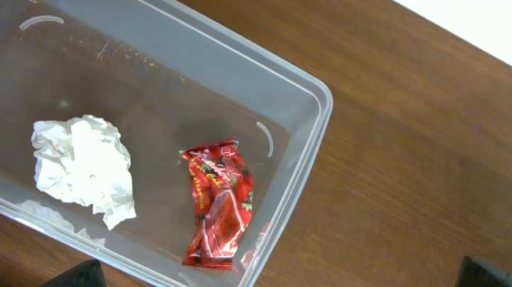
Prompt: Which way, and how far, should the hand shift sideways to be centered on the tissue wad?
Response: Left 6.3 in

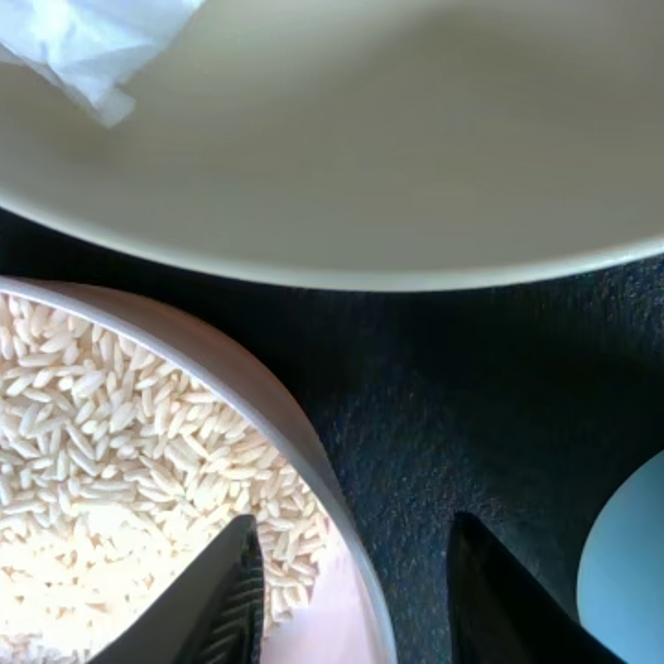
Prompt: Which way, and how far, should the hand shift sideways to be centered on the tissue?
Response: Left 1.2 in

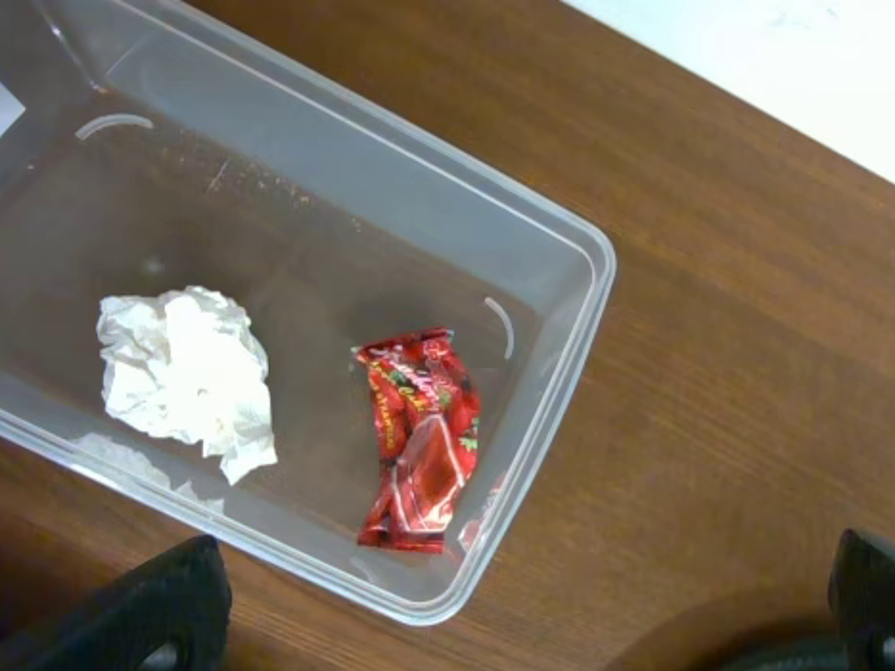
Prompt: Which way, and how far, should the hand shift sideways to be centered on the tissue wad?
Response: Left 6.6 in

